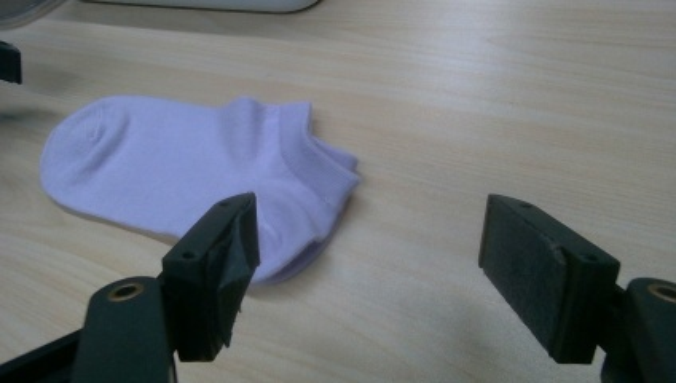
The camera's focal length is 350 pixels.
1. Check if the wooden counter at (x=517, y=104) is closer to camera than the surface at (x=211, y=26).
Yes.
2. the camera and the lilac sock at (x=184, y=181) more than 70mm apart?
Yes.
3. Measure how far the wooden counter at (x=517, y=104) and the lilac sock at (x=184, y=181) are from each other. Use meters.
0.175m.
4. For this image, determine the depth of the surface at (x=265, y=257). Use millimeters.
141mm.
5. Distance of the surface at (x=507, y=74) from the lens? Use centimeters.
19.2cm.
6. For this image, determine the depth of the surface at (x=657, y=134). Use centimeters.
15.5cm.
